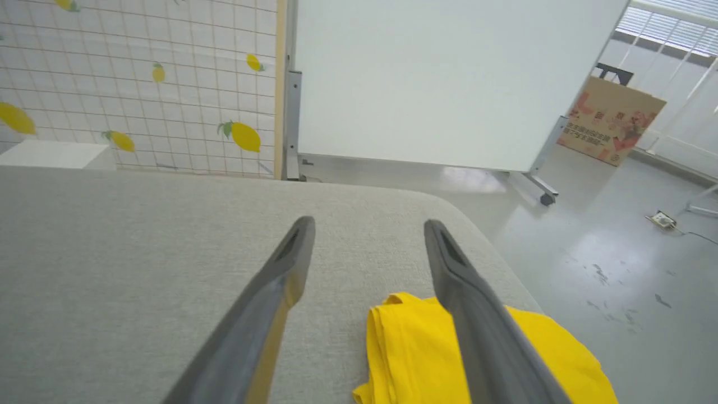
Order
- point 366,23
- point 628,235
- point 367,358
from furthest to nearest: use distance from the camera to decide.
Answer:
1. point 628,235
2. point 366,23
3. point 367,358

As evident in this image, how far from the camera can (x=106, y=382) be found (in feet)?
0.525

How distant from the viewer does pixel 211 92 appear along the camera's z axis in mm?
722

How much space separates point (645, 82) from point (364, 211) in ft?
9.596

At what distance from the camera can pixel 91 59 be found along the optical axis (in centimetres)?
62.5

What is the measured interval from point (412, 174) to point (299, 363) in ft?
3.622

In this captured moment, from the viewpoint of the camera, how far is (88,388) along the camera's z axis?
156 millimetres

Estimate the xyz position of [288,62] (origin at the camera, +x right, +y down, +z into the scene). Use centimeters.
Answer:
(-20.8, -40.9, 80.4)

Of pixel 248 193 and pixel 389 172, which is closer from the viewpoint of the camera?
pixel 248 193

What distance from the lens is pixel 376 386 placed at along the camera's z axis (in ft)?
0.585

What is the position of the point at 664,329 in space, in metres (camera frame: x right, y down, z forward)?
(0.923, 0.386, 0.787)

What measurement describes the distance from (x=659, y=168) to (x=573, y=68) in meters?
1.846

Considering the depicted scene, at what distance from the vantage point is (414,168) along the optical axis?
1284 mm

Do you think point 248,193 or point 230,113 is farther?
point 230,113

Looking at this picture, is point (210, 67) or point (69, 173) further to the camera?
point (210, 67)

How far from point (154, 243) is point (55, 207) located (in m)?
0.118

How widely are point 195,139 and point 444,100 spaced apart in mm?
851

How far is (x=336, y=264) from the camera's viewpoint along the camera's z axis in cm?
27.9

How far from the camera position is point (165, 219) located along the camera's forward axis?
281mm

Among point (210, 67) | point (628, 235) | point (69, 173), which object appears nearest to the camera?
point (69, 173)

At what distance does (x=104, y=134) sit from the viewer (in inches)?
28.80

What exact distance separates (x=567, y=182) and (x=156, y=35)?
186.4 centimetres

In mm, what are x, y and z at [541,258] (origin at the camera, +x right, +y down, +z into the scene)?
(627, 197, 950)
